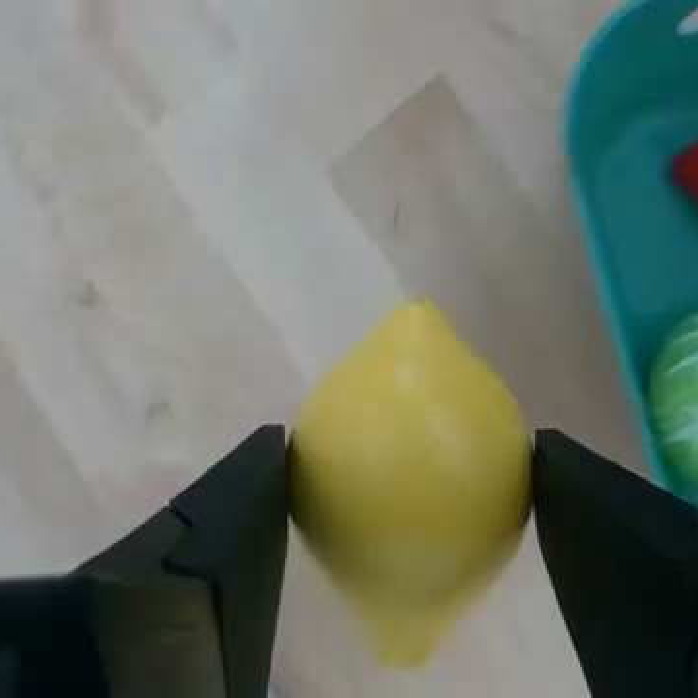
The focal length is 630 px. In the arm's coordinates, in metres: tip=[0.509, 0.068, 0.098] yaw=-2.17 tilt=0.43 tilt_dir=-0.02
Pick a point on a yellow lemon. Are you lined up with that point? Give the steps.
Yellow lemon: at (412, 435)
Going straight down, the gripper lands at: (426, 465)
Offset right in the image ≈ 0.001 m
Offset up in the image ≈ 0.007 m
Image right, in the arm's axes = (cos(yaw), sin(yaw)) = (cos(-2.17), sin(-2.17)) = (-0.564, -0.826)
Image up, in the arm's axes = (-sin(yaw), cos(yaw)) = (0.826, -0.564)
Move = offset right · image right + offset up · image up = 0.001 · (-0.564, -0.826) + 0.007 · (0.826, -0.564) = (0.005, -0.005) m
New position = tip + move = (0.509, 0.068) + (0.005, -0.005) = (0.514, 0.063) m
Length of the move = √(0.005² + (-0.005)²) = 0.007 m
Lined up (within 0.02 m)? 0.007 < 0.02, so yes
